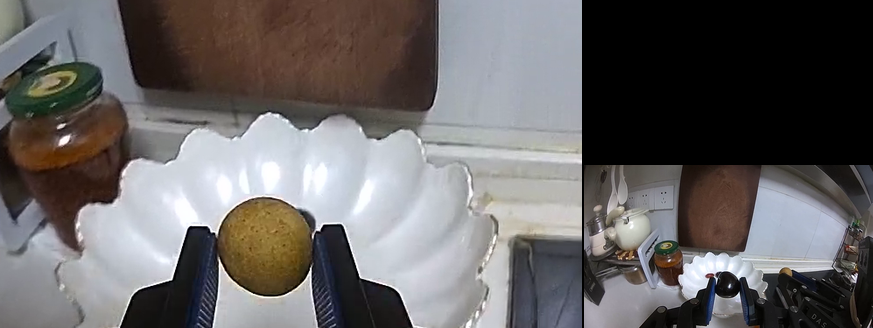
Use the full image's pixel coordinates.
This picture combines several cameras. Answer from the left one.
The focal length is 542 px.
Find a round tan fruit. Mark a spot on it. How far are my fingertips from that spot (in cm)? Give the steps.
Where the fingertips would meet: at (269, 243), depth ≈ 12.9 cm
Round tan fruit: at (264, 243), depth ≈ 11.6 cm
Ahead = object depth - fingertip depth = 11.6 - 12.9 = -1.3 cm
Right of the fingertips ≈ -0.1 cm
Down from the fingertips ≈ -0.4 cm
Total distance = √(ahead² + right² + down²) = √((-1.3)² + (-0.1)² + (-0.4)²) = 1.4 cm
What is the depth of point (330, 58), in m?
0.41
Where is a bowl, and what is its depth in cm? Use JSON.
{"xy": [396, 194], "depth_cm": 41.1}
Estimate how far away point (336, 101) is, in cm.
41.9
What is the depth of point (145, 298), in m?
0.09
